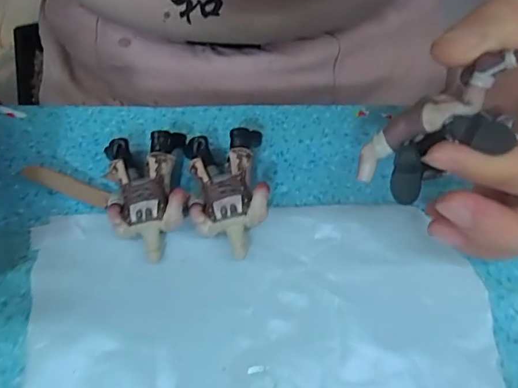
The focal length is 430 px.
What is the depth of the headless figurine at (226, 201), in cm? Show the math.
Opposite edges: (232, 128), (241, 259)
Real size ≈ 6.1 cm
Size in pixels = √((241 − 232)² + (259 − 128)²) = 131 px
Depth = focal length × real size / size in pixels = 430 × 6.1 / 131 = 20.0 cm
